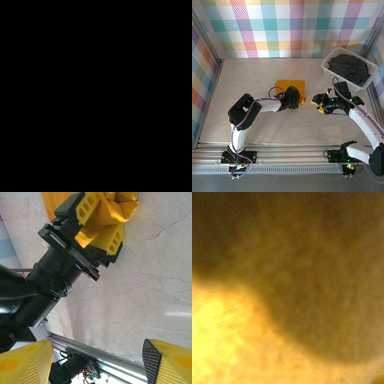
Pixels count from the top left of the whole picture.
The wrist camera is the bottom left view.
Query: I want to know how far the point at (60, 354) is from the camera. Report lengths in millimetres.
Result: Around 683 mm
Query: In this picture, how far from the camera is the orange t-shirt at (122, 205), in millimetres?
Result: Around 219 mm
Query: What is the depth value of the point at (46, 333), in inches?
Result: Around 31.6 in
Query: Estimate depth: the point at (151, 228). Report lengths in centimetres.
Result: Around 21.0 cm
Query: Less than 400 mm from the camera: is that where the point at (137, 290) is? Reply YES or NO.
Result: YES
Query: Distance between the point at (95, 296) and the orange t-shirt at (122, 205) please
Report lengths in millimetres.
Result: Around 200 mm
